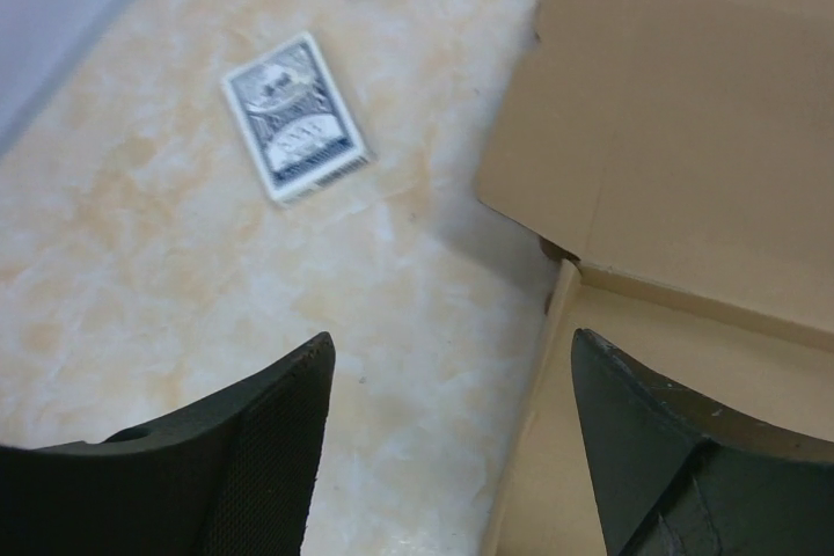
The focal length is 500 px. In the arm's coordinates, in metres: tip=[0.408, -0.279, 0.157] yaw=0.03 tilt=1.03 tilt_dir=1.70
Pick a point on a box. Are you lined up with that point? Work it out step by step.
Box: pixel (773, 292)
Where the gripper would land if it went straight down: (498, 348)
Gap right in the picture: about 0.125 m
Gap up in the picture: about 0.023 m
Picture right, in the arm's axes = (cos(yaw), sin(yaw)) = (cos(0.03), sin(0.03)) = (1.000, 0.030)
Picture up, in the arm's axes = (-sin(yaw), cos(yaw)) = (-0.030, 1.000)
Move = gap right * picture right + gap up * picture up = 0.125 * (1.000, 0.030) + 0.023 * (-0.030, 1.000) = (0.124, 0.027) m
Target = tip + move = (0.408, -0.279) + (0.124, 0.027) = (0.532, -0.252) m
Length of the move = sqrt(0.124^2 + 0.027^2) = 0.127 m
Lined up (within 0.02 m)? 0.127 >= 0.02, so no
